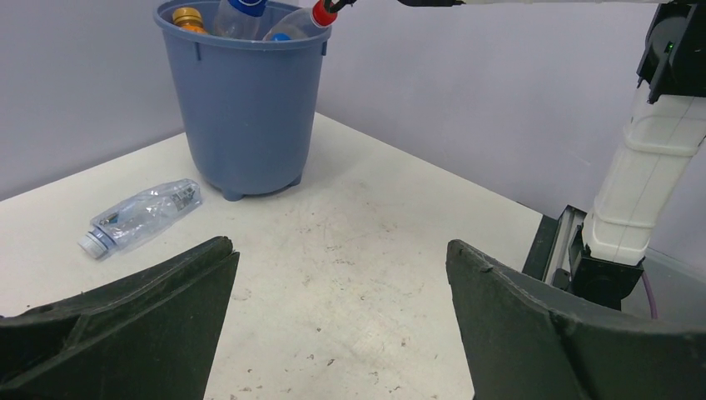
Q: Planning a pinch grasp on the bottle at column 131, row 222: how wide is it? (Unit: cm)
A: 6.4 cm
